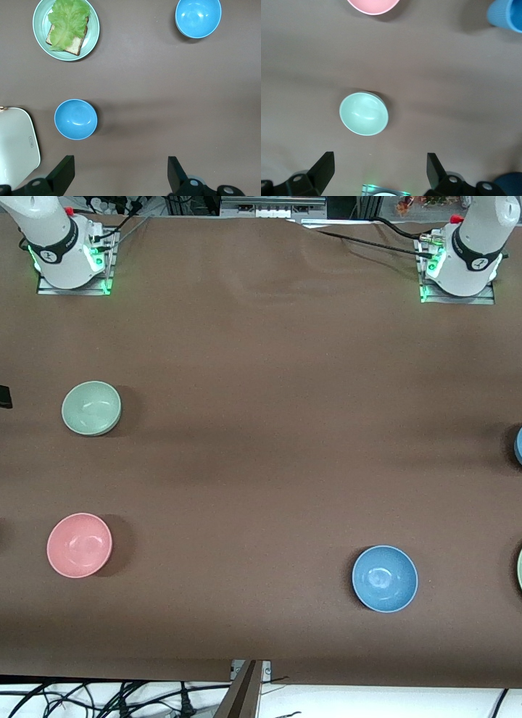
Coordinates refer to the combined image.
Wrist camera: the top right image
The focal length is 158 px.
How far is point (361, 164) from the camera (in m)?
0.592
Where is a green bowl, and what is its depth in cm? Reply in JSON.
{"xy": [364, 114], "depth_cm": 48.9}
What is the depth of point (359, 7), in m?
0.335
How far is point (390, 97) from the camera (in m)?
0.468
